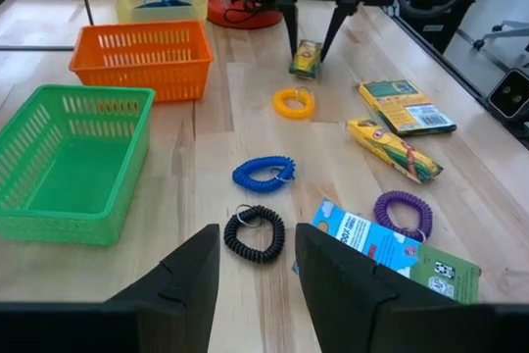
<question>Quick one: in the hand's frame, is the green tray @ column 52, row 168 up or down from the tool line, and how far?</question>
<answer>Down: 3.7 centimeters.</answer>
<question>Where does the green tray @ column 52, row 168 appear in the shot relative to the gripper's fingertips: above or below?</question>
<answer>Above.</answer>
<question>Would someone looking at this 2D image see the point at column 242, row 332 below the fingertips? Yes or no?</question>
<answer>Yes.</answer>
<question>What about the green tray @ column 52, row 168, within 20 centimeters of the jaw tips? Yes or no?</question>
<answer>No.</answer>
